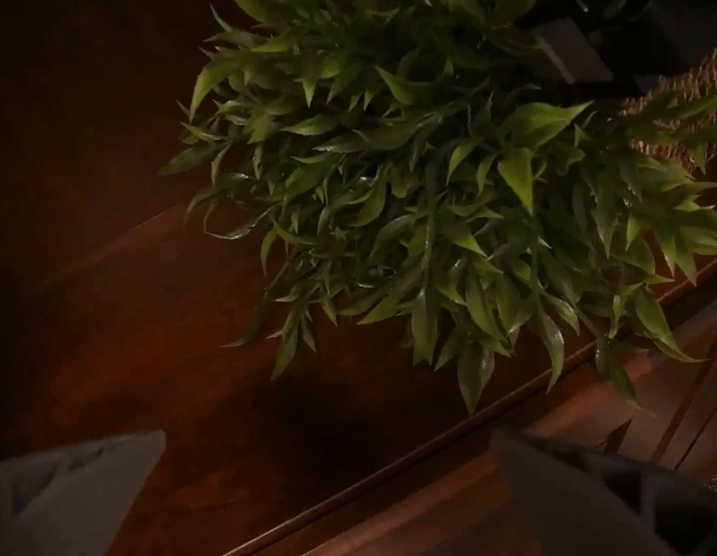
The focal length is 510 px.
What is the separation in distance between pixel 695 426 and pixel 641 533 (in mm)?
436

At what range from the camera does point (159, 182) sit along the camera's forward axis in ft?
1.245

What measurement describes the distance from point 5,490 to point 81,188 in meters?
0.337

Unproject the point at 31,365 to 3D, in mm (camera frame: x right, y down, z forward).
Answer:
(-225, 59, 317)

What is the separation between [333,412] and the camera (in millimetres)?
246

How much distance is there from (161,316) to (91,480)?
24.9 cm

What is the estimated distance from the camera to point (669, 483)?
7.5 cm

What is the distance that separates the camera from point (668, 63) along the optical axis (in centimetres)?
12.8

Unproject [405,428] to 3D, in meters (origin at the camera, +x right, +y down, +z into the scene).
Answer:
(0.023, 0.070, 0.233)

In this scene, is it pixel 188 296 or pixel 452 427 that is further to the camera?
pixel 188 296

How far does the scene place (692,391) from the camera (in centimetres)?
32.4

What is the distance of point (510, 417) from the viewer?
231mm

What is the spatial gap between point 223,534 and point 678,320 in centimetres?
24.4

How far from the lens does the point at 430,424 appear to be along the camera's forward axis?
232 mm

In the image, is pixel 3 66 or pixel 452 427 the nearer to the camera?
pixel 452 427

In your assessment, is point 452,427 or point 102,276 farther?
point 102,276

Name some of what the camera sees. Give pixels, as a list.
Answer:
- leaves [417, 160]

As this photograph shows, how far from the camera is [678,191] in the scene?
185mm
